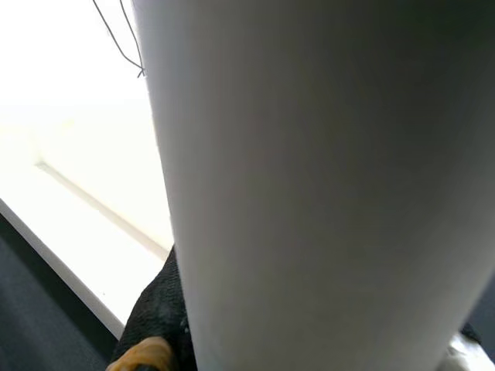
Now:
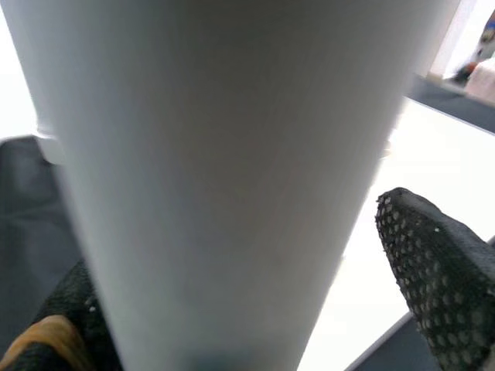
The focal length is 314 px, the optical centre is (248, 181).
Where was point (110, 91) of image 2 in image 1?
out of view
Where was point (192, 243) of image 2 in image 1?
out of view
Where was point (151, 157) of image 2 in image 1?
out of view
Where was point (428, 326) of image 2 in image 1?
on the gripper
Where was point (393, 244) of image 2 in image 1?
on the gripper
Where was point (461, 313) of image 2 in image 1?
out of view
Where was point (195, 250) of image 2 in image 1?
out of view
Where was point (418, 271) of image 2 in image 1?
on the gripper
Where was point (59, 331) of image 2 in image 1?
on the gripper
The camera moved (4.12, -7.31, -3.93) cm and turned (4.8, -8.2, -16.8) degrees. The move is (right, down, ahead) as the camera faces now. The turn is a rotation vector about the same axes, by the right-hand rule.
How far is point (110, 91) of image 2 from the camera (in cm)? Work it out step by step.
Match in image 1: out of view, so can't triangulate
Estimated depth ~ 3.9 cm
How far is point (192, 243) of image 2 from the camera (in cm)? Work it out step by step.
Match in image 1: out of view, so can't triangulate
Estimated depth ~ 5.0 cm
